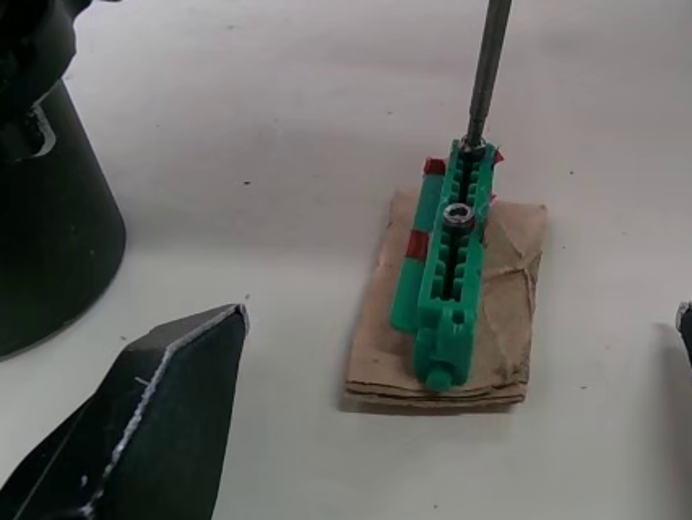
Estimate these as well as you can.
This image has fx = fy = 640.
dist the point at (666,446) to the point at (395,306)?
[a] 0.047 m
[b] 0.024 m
a
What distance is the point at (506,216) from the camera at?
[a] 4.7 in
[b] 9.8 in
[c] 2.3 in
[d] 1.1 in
a
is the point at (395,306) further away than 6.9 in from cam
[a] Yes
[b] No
b
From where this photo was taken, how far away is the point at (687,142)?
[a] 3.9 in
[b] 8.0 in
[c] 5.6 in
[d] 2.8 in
c
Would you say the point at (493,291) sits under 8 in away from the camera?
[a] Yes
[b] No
a
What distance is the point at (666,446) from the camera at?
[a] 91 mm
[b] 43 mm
a
